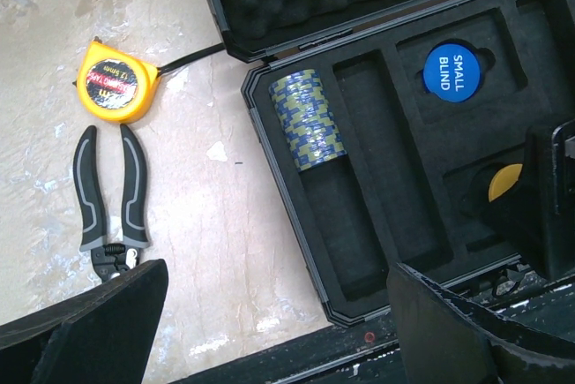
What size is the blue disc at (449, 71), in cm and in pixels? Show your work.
Physical span ≈ 4.8 cm
Endpoints: (426, 63), (480, 82)
Span in the image = √((480 − 426)² + (82 − 63)²) = 57 px
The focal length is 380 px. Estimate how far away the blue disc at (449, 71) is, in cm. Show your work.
Depth = focal length × physical span / span in the image = 380 × 4.8 / 57 = 32.0 cm
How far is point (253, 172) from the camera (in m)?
0.34
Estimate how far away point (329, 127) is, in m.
0.28
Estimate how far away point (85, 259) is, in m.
0.33
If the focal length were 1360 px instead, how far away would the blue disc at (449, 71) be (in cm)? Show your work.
Depth = focal length × physical span / span in the image = 1360 × 4.8 / 57 = 114.5 cm
